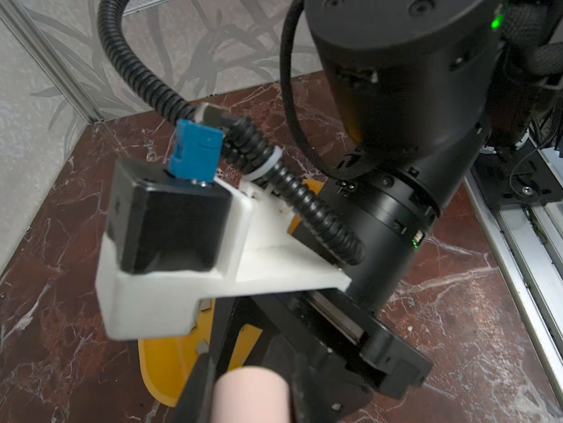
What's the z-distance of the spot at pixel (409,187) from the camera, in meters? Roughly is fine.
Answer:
approximately 0.15 meters
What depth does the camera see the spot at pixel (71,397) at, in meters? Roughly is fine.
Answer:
approximately 0.35 meters
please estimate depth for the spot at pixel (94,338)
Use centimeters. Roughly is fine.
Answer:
approximately 38 centimeters
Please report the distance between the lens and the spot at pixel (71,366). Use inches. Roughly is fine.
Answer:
approximately 15 inches
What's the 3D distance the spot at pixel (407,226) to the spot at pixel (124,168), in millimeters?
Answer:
approximately 123 millimeters
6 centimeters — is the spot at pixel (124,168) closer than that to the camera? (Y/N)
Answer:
N
